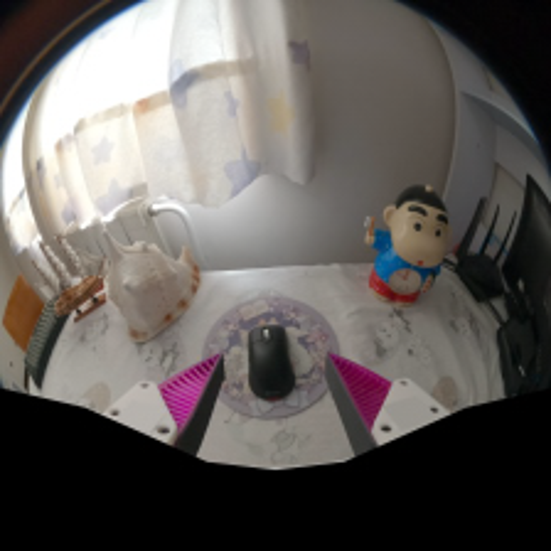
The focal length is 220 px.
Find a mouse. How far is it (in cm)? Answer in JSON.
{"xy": [271, 370], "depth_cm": 28.1}
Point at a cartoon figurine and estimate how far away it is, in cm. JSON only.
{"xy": [409, 257], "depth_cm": 28.0}
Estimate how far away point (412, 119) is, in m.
0.384
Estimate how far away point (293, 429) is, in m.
0.246
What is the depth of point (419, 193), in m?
0.261
